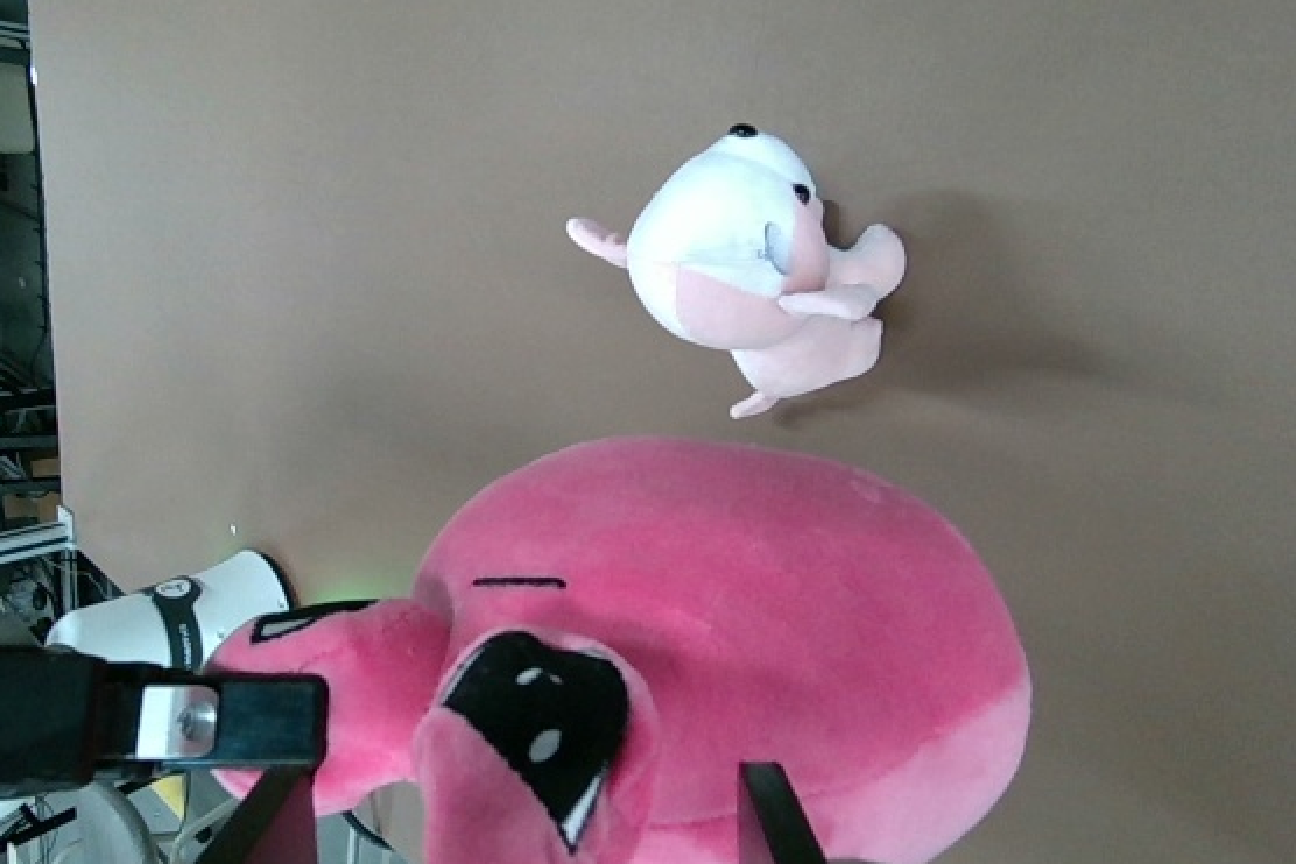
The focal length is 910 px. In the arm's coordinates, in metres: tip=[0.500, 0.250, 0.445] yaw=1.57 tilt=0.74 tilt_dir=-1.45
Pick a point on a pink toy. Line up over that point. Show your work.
Pink toy: pixel (649, 613)
Spot straight below the gripper: (524, 792)
Offset right in the image ≈ -0.020 m (as if seen from straight overhead; perspective puts the point's pixel right of the landing spot)
Offset up in the image ≈ 0.011 m
Image right, in the arm's axes = (cos(yaw), sin(yaw)) = (cos(1.57), sin(1.57)) = (0.001, 1.000)
Image up, in the arm's axes = (-sin(yaw), cos(yaw)) = (-1.000, 0.001)
Move = offset right × image right + offset up × image up = -0.020 × (0.001, 1.000) + 0.011 × (-1.000, 0.001) = (-0.011, -0.020) m
Target = tip + move = (0.500, 0.250) + (-0.011, -0.020) = (0.489, 0.230) m
Length of the move = √((-0.011)² + (-0.020)²) = 0.023 m
Lined up before moving (within 0.02 m)? 0.023 ≥ 0.02, so no
